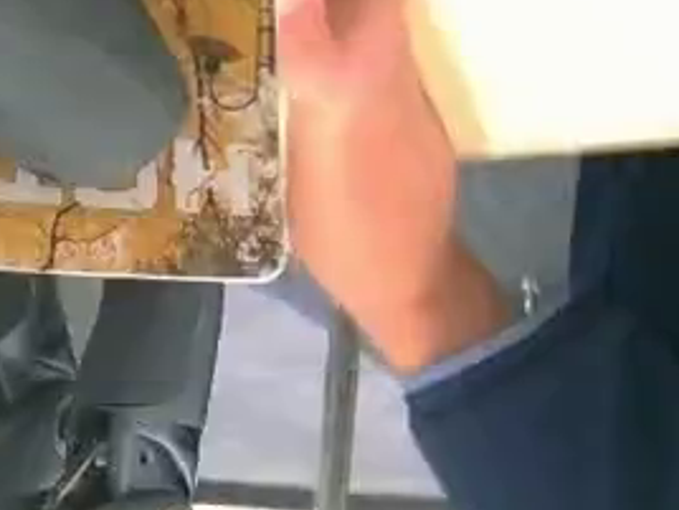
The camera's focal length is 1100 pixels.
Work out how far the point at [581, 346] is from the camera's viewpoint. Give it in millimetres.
Estimated at 491 millimetres.
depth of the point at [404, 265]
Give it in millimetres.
It's 456 millimetres away.
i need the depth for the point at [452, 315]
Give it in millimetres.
Around 478 millimetres.
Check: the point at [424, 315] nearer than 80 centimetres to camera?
Yes
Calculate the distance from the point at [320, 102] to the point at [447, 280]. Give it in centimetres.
About 12.8 centimetres, straight-line.
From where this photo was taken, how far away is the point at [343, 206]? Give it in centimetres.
The camera is 42.8 centimetres from the point at [343, 206].
